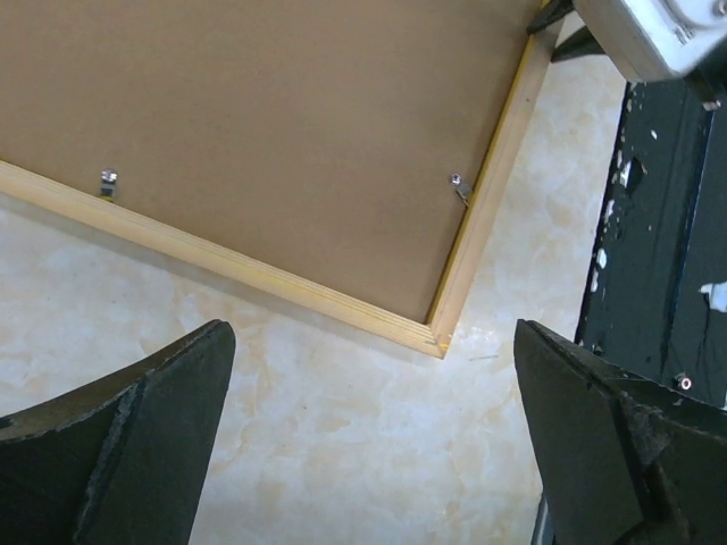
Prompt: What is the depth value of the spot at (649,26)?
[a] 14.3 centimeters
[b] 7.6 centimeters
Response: a

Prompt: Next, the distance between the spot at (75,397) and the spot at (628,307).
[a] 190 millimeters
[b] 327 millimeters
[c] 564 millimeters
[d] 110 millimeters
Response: b

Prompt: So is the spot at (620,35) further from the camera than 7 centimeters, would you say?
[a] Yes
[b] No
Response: a

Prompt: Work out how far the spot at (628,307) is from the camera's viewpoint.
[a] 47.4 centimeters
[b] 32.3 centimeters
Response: b

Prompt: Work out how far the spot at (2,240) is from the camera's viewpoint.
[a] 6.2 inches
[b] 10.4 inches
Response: b

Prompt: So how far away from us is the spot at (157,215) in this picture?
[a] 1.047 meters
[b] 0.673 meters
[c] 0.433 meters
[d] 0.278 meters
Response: d

